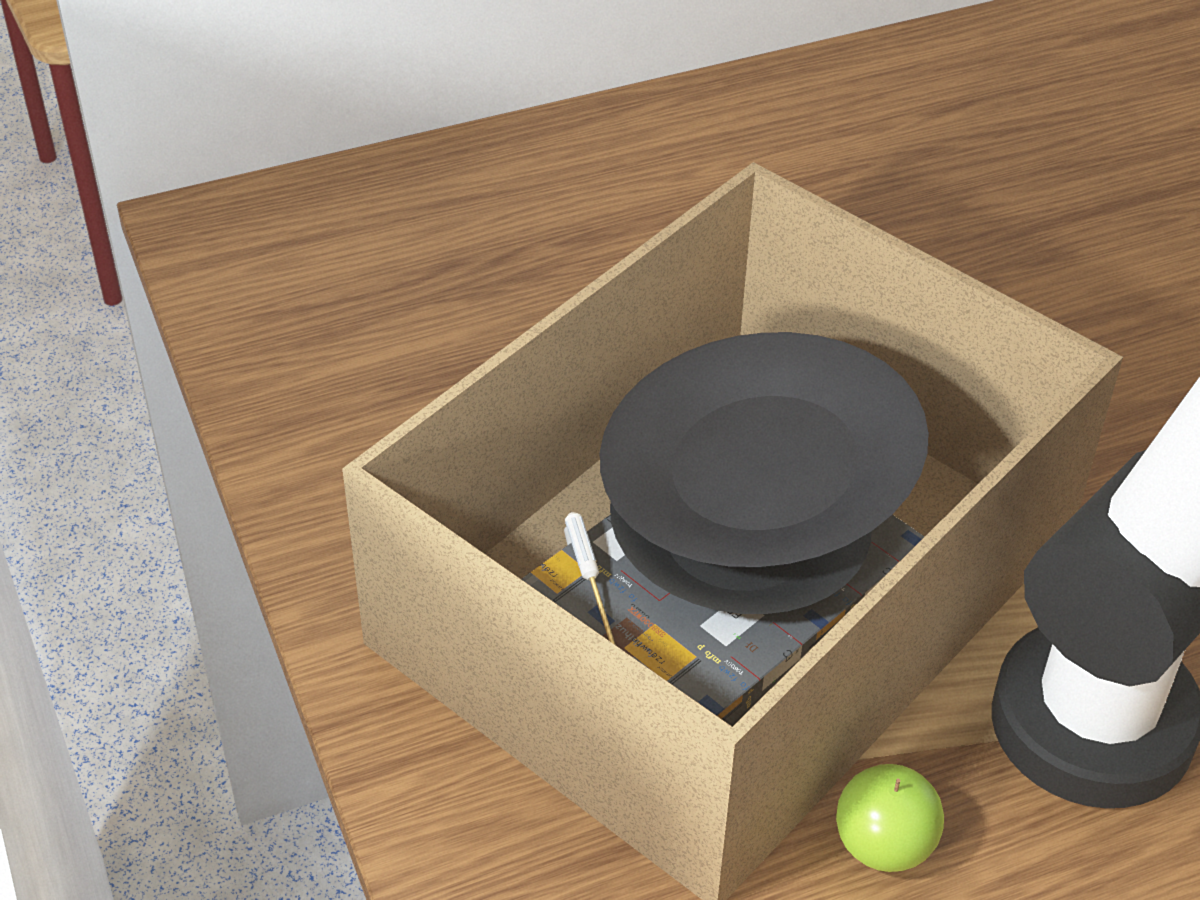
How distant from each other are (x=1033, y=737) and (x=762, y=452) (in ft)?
0.817

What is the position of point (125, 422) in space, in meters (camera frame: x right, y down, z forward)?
(-0.671, -0.039, 2.715)

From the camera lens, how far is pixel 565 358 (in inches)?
50.29

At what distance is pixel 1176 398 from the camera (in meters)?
1.445

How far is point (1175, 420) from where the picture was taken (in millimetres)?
1018

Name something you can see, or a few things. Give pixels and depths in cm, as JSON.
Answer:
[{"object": "screwdriver", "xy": [586, 560], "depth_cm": 121.0}]

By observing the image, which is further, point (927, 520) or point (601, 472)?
point (927, 520)

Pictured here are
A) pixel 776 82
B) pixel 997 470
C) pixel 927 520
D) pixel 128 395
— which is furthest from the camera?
pixel 128 395

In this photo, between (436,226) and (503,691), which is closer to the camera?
(503,691)

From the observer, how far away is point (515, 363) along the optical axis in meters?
1.231

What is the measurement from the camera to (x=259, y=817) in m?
2.262

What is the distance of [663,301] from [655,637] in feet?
0.871

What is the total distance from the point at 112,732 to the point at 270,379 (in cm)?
104.6

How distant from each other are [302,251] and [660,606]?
50.6cm

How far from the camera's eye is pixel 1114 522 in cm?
107.9

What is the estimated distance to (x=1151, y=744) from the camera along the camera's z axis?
1.184 metres

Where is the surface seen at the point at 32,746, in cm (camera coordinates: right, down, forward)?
(-38.8, 20.3, 131.2)

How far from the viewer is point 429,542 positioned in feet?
3.699
